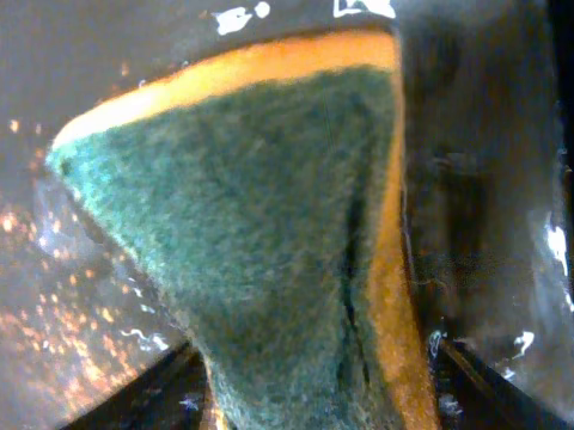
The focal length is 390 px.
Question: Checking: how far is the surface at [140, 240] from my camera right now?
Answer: 8.7 cm

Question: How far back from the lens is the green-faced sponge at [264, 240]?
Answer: 7.8 cm

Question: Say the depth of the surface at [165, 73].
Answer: 7.6 cm

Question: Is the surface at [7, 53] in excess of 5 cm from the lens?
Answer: yes

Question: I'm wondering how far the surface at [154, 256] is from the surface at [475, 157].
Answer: 7.0 cm

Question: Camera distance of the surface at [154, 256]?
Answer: 8.6 cm

